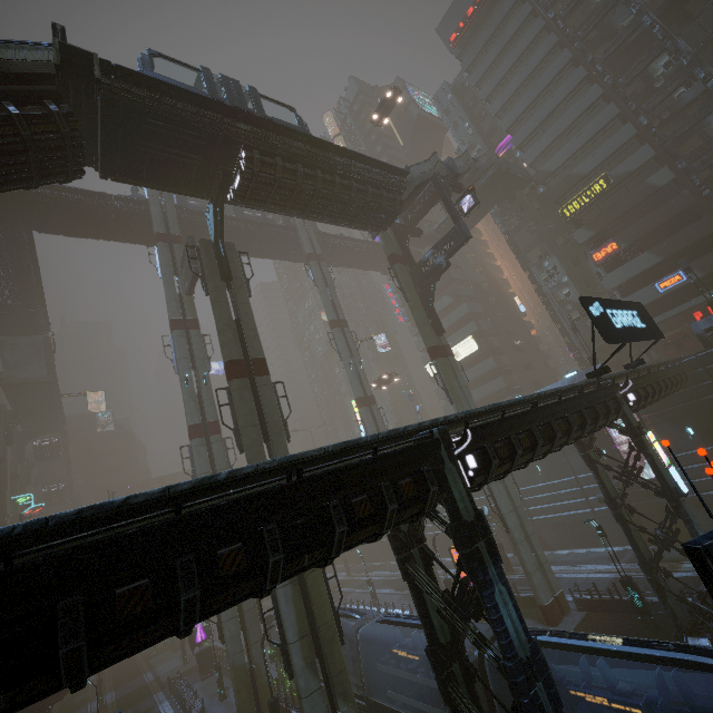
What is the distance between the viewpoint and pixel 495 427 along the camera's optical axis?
1048cm

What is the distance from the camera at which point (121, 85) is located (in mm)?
15070

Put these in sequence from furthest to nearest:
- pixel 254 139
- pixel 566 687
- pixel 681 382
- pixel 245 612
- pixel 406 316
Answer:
1. pixel 406 316
2. pixel 681 382
3. pixel 245 612
4. pixel 254 139
5. pixel 566 687

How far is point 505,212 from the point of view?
154 ft

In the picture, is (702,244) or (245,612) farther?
(702,244)

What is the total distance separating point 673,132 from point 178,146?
4306cm

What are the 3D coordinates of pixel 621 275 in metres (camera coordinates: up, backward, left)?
(8.20, -36.19, -26.86)

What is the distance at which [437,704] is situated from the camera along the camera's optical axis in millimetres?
16203

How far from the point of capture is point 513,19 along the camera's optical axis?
4322 centimetres

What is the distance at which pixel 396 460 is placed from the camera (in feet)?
26.3

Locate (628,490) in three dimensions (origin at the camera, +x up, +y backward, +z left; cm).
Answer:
(-1086, -2883, -2203)

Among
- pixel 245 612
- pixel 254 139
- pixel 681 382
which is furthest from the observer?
pixel 681 382

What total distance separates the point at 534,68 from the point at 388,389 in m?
54.3

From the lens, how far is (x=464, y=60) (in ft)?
160

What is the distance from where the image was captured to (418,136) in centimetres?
6600

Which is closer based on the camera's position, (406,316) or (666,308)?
(666,308)

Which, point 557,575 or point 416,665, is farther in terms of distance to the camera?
point 557,575

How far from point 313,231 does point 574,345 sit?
34.4 meters

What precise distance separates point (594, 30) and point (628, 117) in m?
11.4

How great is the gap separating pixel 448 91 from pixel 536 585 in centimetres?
6161

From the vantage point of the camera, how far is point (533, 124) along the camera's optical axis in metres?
42.1

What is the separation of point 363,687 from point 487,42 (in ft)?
217

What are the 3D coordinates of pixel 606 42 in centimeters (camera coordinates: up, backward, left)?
(3395, -3859, -2708)
